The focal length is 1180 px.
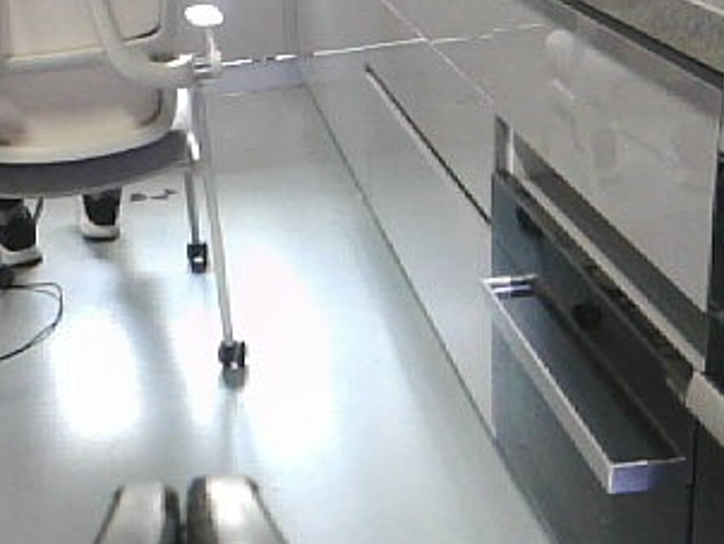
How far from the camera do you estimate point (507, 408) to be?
1.69m

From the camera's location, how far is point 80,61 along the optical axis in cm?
188.5

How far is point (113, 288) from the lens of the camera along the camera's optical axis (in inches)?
99.07

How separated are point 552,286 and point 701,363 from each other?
420mm

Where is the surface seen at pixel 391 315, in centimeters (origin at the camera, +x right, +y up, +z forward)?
(5.7, -8.4, 233.5)

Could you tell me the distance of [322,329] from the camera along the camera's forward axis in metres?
2.30

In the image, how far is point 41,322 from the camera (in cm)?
237.6

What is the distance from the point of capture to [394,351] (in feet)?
7.20

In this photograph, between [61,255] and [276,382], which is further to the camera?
[61,255]

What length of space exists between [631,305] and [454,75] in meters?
0.64

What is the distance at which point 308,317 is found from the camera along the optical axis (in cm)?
234.7

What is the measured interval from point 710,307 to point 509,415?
2.477 ft

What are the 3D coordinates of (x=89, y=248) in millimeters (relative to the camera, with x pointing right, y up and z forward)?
(-640, 57, 2746)

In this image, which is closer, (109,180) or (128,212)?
(109,180)

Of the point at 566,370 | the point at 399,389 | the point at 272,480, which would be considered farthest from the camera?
the point at 399,389

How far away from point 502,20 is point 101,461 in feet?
3.16

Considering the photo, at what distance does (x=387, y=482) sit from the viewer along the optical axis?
1.81 metres

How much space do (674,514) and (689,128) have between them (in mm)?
374

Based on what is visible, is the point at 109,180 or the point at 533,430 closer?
the point at 533,430

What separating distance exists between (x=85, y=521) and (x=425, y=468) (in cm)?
52.1

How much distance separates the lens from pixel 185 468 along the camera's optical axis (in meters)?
1.86

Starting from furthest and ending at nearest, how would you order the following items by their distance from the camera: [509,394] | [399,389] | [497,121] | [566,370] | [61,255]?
[61,255] → [399,389] → [509,394] → [497,121] → [566,370]

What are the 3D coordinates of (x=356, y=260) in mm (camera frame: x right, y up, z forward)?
(-13, 26, 2585)
